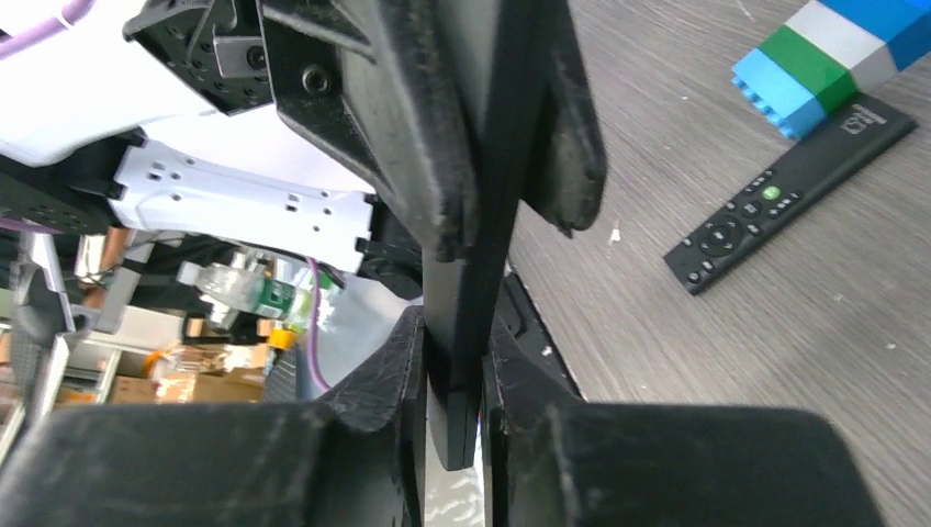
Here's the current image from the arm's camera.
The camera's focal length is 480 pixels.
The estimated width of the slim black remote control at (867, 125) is 3.5 centimetres.
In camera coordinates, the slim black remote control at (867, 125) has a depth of 27.0 centimetres.
